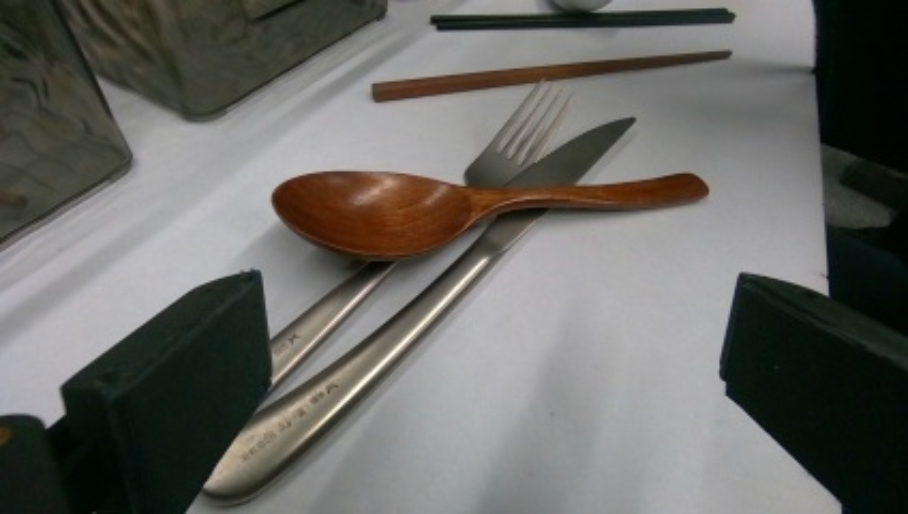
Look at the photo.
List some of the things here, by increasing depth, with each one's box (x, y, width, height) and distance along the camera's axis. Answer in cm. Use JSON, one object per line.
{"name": "silver table knife", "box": [203, 118, 431, 385], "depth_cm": 12.2}
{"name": "silver fork", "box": [203, 88, 367, 415], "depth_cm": 12.2}
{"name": "clear plastic container", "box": [0, 0, 131, 248], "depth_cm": 15.1}
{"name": "brown wooden spoon", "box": [272, 171, 437, 90], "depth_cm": 15.1}
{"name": "clear plastic container", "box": [60, 0, 328, 120], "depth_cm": 18.4}
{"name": "silver fork", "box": [270, 84, 300, 308], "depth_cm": 22.4}
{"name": "brown wooden chopstick", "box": [373, 49, 359, 54], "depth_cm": 24.4}

